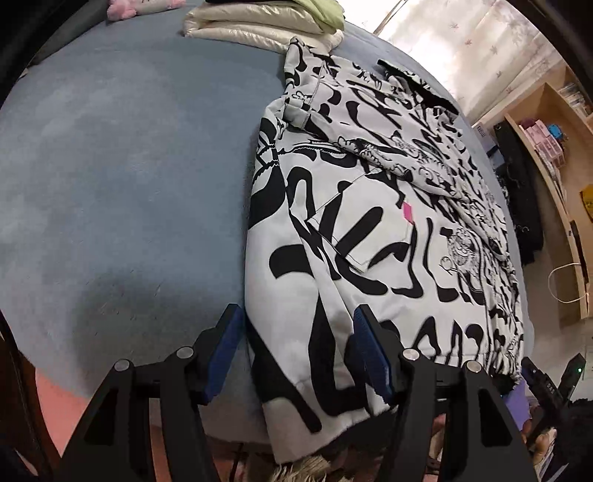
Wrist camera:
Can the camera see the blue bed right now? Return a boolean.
True
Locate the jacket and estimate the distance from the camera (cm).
(370, 222), 19.3 cm
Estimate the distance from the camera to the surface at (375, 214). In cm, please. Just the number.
19.9
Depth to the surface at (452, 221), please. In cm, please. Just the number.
27.6
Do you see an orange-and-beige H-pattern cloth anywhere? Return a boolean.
False
